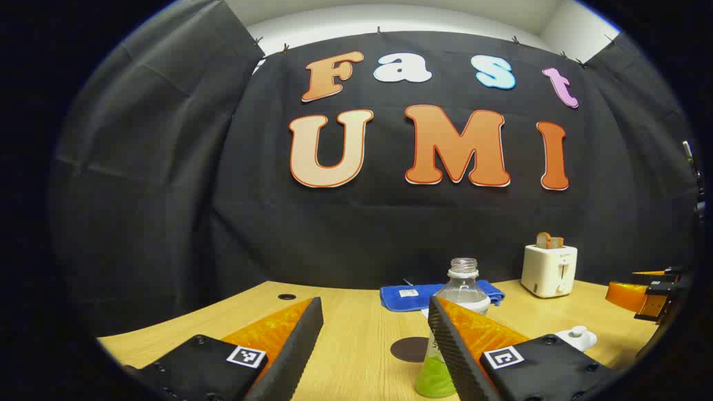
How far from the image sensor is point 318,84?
2.594 ft

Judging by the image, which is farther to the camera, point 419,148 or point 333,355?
point 419,148

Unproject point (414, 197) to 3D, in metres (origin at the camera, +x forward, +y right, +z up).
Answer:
(0.667, 0.179, 0.010)

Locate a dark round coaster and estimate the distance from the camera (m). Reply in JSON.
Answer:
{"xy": [409, 349], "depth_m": 0.297}

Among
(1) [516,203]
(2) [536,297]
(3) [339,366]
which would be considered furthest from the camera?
(1) [516,203]

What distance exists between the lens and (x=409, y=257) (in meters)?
0.656

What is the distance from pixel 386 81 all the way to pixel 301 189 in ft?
1.860

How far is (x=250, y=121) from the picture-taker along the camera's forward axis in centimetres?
80.0

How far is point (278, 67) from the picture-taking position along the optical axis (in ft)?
2.784

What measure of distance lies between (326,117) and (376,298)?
0.711 metres

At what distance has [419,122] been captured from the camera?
682mm

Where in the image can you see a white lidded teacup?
(577, 336)

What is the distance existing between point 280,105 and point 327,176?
42.7cm

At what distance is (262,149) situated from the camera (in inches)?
30.32

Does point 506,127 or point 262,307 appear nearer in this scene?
point 262,307

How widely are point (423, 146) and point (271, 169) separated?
21.20 inches

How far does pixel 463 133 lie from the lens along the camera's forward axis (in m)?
0.653

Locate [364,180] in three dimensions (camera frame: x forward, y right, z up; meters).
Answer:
(0.689, 0.025, 0.071)

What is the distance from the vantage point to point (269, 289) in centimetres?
62.0
